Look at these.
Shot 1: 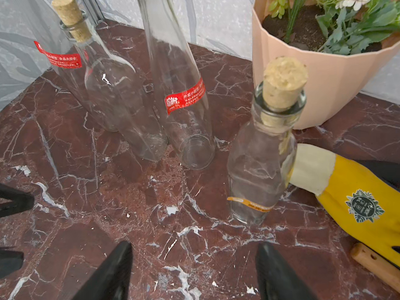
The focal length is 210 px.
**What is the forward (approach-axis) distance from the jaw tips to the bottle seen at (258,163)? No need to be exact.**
8 cm.

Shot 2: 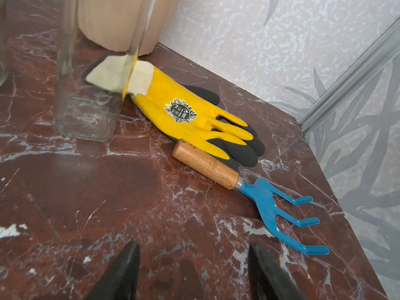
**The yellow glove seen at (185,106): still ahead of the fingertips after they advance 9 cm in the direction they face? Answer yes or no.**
Yes.

